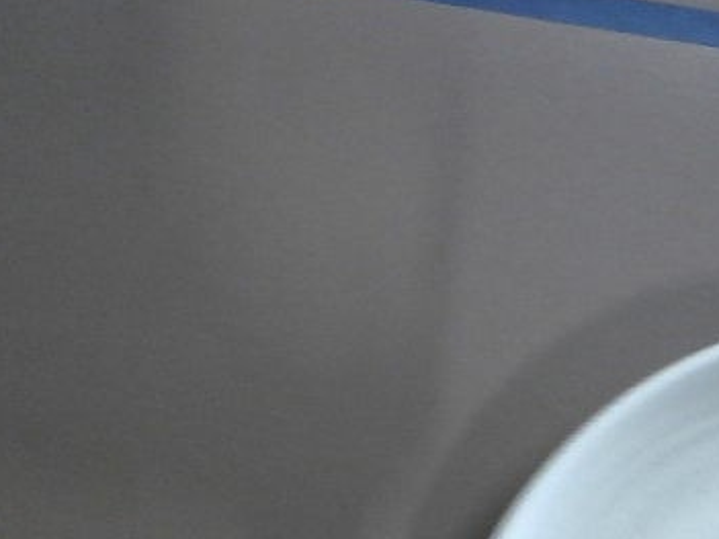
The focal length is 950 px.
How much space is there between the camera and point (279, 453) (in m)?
0.243

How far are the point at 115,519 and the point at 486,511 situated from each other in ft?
0.310

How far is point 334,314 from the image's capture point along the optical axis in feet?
0.813

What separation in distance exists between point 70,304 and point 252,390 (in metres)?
0.052

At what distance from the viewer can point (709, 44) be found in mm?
255

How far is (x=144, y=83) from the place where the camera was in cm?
26.0

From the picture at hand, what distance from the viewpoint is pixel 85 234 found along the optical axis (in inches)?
10.00

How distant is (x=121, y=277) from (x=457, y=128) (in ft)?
0.316

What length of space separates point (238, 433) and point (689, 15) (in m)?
0.163

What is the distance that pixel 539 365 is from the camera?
0.243 meters

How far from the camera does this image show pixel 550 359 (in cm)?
24.3

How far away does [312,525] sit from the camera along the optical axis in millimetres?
239

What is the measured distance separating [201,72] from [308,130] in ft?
0.106

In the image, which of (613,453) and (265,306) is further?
(265,306)

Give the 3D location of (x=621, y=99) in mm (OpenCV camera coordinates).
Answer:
(69, -45, 254)

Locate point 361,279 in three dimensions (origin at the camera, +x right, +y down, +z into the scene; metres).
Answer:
(0.001, 0.003, 0.249)

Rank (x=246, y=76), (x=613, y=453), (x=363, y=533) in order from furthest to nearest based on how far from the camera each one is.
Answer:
(x=246, y=76), (x=363, y=533), (x=613, y=453)

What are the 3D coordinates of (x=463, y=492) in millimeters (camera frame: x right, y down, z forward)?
(27, 57, 238)

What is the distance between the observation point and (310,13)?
0.262 m

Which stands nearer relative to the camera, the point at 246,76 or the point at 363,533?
the point at 363,533

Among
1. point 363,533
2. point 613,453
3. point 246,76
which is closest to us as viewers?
point 613,453

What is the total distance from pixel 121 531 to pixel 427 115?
0.134 metres
